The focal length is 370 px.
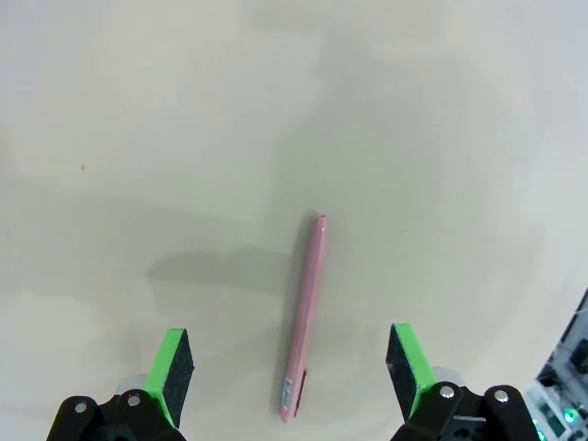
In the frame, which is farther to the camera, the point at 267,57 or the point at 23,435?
the point at 23,435

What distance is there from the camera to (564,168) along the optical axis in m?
0.17

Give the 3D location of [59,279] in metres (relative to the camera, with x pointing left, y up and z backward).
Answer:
(0.119, -0.030, -0.162)

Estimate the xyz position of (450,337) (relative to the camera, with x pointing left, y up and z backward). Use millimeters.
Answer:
(-98, -72, -211)

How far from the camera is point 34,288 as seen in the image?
162mm

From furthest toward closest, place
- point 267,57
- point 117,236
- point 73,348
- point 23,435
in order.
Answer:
1. point 23,435
2. point 73,348
3. point 117,236
4. point 267,57

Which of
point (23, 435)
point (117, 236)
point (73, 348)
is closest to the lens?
point (117, 236)

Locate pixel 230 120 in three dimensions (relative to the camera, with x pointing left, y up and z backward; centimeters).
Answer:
(2.5, 4.0, -14.3)

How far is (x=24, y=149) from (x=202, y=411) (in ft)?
0.61

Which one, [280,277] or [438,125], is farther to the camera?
[280,277]

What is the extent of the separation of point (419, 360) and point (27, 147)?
7.03 inches

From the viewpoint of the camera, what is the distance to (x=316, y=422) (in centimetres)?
22.8

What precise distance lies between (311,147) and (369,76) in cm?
3.9

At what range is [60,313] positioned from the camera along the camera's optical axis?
0.17m

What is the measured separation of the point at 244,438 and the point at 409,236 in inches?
7.04

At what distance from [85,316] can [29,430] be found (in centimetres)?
16.3

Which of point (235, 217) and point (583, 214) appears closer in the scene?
point (235, 217)

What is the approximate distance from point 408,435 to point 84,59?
16.9 centimetres

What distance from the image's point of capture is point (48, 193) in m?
0.14

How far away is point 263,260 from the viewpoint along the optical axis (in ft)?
0.56

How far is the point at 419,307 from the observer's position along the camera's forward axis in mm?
196

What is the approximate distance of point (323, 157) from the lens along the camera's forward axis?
154 mm

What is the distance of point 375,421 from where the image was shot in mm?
237
